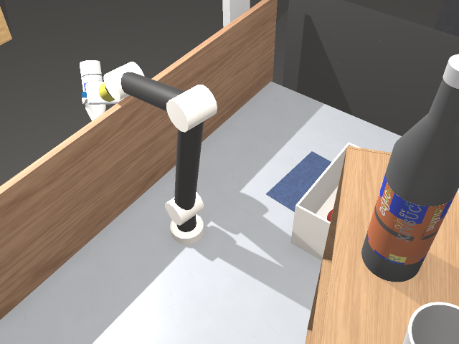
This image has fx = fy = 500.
the point at [445, 187] depth (millimetres) = 503
lens-to-point at [325, 195] distance (millimetres) = 1518
dist the point at [325, 195] to the bottle at [417, 188] (millimetres) = 1014
depth diff the point at [350, 157] - the bottle at [417, 188] (millimetres) = 276
the point at [93, 11]/the point at [447, 49] farther from lens = point at [93, 11]
the point at [412, 207] z distance from camera (millimetres) = 531
the point at [138, 159] distance from lens (millimetres) = 1485
